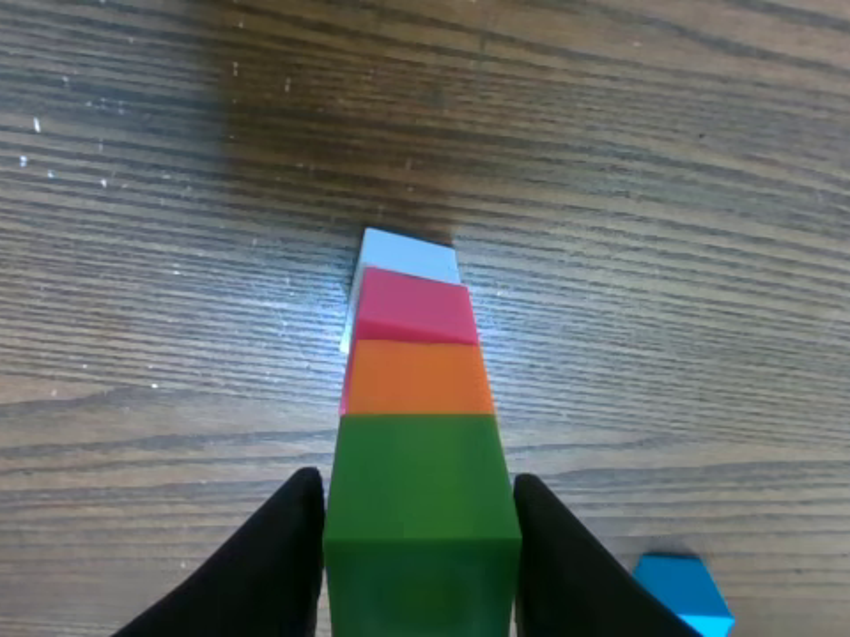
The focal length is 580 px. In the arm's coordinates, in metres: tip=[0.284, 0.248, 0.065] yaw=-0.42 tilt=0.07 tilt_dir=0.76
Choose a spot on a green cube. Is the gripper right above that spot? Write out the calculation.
Green cube: pixel (417, 464)
Where the gripper would land: (415, 502)
Gap right in the picture ~ 0.000 m
Gap up in the picture ~ 0.013 m
Picture right, in the arm's axes = (cos(yaw), sin(yaw)) = (cos(-0.42), sin(-0.42)) = (0.913, -0.408)
Picture up, in the arm's axes = (-sin(yaw), cos(yaw)) = (0.408, 0.913)
Move = gap right * picture right + gap up * picture up = 0.000 * (0.913, -0.408) + 0.013 * (0.408, 0.913) = (0.005, 0.012) m
New position = tip + move = (0.284, 0.248) + (0.005, 0.012) = (0.289, 0.260) m
Distance to move = sqrt(0.005**2 + 0.012**2) = 0.013 m
Lined up (within 0.02 m)? 0.013 < 0.02, so yes
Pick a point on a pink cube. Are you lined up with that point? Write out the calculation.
Pink cube: pixel (415, 310)
Where the gripper would land: (415, 502)
Gap right in the picture ~ 0.000 m
Gap up in the picture ~ 0.020 m
Picture right, in the arm's axes = (cos(yaw), sin(yaw)) = (cos(-0.42), sin(-0.42)) = (0.913, -0.408)
Picture up, in the arm's axes = (-sin(yaw), cos(yaw)) = (0.408, 0.913)
Move = gap right * picture right + gap up * picture up = 0.000 * (0.913, -0.408) + 0.020 * (0.408, 0.913) = (0.008, 0.018) m
New position = tip + move = (0.284, 0.248) + (0.008, 0.018) = (0.292, 0.266) m
Distance to move = sqrt(0.008**2 + 0.018**2) = 0.01970 m
Lined up (within 0.02 m)? 0.01970 < 0.02, so yes
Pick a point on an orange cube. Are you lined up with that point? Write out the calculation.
Orange cube: pixel (417, 376)
Where the gripper would land: (415, 502)
Gap right in the picture ~ -0.001 m
Gap up in the picture ~ 0.016 m
Picture right, in the arm's axes = (cos(yaw), sin(yaw)) = (cos(-0.42), sin(-0.42)) = (0.913, -0.408)
Picture up, in the arm's axes = (-sin(yaw), cos(yaw)) = (0.408, 0.913)
Move = gap right * picture right + gap up * picture up = -0.001 * (0.913, -0.408) + 0.016 * (0.408, 0.913) = (0.006, 0.015) m
New position = tip + move = (0.284, 0.248) + (0.006, 0.015) = (0.290, 0.263) m
Distance to move = sqrt(0.006**2 + 0.015**2) = 0.016 m
Lined up (within 0.02 m)? 0.016 < 0.02, so yes
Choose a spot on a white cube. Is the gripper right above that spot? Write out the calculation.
White cube: pixel (408, 253)
Where the gripper would land: (415, 502)
Gap right in the picture ~ -0.002 m
Gap up in the picture ~ 0.022 m
Picture right, in the arm's axes = (cos(yaw), sin(yaw)) = (cos(-0.42), sin(-0.42)) = (0.913, -0.408)
Picture up, in the arm's axes = (-sin(yaw), cos(yaw)) = (0.408, 0.913)
Move = gap right * picture right + gap up * picture up = -0.002 * (0.913, -0.408) + 0.022 * (0.408, 0.913) = (0.007, 0.021) m
New position = tip + move = (0.284, 0.248) + (0.007, 0.021) = (0.291, 0.269) m
Distance to move = sqrt(0.007**2 + 0.021**2) = 0.022 m
Lined up (within 0.02 m)? 0.022 >= 0.02, so no
